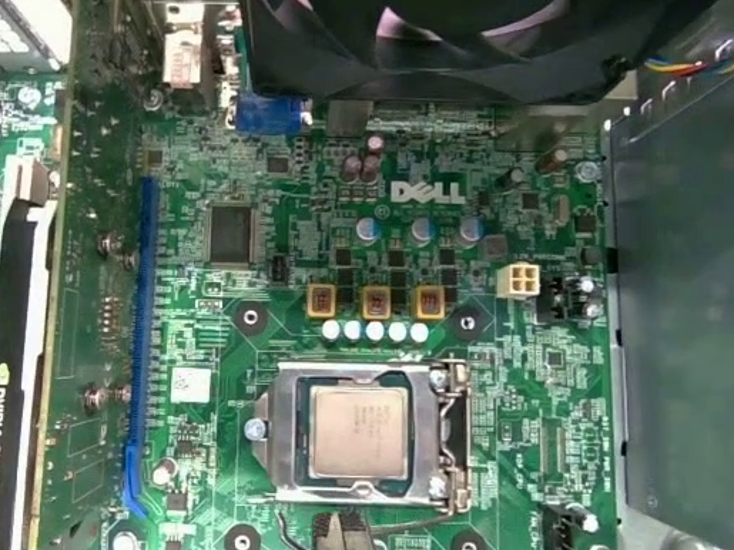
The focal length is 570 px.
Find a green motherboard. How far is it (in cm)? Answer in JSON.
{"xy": [282, 255], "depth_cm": 18.8}
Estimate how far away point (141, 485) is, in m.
0.19
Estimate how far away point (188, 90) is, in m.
0.18
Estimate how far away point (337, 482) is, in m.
0.18
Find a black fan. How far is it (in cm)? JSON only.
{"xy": [459, 22], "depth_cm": 11.9}
